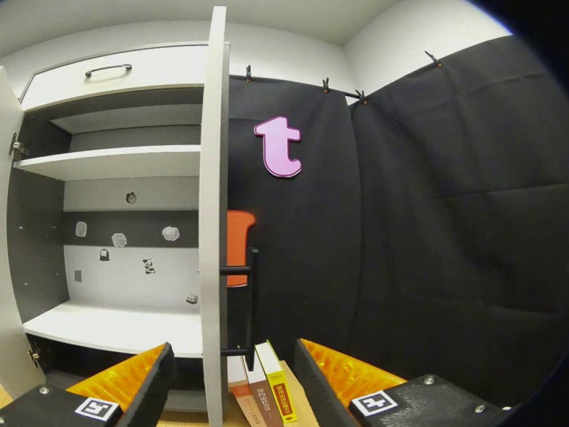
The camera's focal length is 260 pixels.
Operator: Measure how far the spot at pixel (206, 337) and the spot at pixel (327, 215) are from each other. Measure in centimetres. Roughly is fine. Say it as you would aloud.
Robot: Forty-six centimetres.
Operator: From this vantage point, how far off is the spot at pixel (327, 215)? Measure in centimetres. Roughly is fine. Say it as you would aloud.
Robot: Fifty-three centimetres.
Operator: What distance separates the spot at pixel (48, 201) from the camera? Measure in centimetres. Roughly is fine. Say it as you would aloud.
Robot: Twenty-six centimetres.
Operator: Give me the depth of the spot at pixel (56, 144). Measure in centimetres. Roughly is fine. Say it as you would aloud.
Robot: Twenty-seven centimetres.
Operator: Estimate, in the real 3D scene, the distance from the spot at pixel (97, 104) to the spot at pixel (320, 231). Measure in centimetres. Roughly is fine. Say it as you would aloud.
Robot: Forty-seven centimetres.
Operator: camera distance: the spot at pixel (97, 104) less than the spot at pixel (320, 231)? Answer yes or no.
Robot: Yes.
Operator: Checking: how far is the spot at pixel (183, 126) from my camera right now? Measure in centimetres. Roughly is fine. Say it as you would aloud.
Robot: Thirty-seven centimetres.
